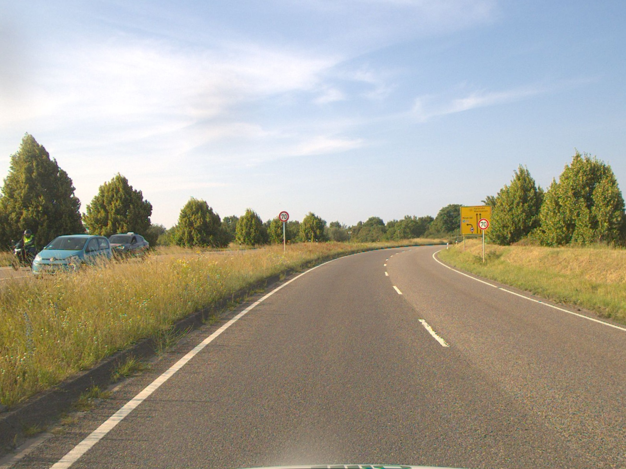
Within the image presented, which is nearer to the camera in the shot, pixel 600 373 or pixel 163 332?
pixel 600 373

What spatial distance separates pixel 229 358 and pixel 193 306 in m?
3.80

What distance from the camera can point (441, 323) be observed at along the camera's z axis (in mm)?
11854

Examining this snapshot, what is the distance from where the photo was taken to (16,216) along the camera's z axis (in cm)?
4993

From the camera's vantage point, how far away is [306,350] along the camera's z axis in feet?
28.7

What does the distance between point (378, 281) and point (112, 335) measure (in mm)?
15612

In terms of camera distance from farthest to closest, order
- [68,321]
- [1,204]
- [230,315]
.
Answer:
[1,204] → [230,315] → [68,321]

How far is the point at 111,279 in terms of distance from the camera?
11.3 metres

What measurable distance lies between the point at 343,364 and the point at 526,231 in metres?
42.5

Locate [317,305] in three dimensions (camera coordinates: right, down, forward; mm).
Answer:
(95, 1588, 14723)

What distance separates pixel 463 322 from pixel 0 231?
46.7 m

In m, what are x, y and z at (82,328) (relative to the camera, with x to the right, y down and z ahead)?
(-2.83, 1.11, 7.85)

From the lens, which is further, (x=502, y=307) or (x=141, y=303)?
(x=502, y=307)

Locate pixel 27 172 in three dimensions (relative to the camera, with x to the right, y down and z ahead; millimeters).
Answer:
(-22806, -4705, 51030)

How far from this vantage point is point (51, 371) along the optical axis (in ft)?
20.2

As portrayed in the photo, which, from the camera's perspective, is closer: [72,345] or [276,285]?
[72,345]

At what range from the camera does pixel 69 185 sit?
2112 inches

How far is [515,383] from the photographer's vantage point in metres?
6.88

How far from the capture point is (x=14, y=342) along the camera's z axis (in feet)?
22.9

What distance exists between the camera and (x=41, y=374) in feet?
19.6

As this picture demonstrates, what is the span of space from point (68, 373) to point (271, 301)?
9412 mm

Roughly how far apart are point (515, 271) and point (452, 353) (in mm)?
18469

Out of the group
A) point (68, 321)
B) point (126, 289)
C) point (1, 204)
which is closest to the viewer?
point (68, 321)
